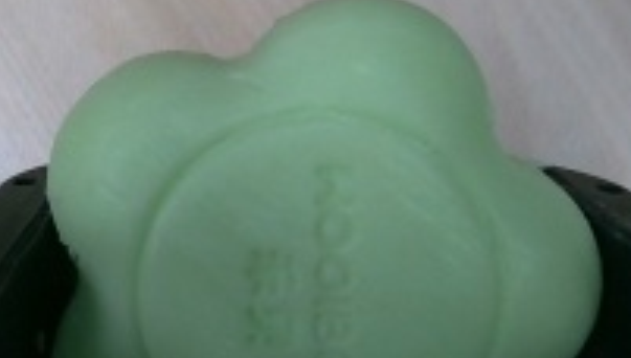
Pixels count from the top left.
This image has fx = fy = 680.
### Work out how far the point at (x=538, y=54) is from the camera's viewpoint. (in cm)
16.3cm

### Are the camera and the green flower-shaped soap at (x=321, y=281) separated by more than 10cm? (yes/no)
no

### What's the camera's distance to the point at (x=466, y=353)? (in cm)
7.2cm

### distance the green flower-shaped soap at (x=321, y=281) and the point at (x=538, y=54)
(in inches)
4.5in

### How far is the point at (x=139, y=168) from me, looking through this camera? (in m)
0.068m

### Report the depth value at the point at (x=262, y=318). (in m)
0.070m

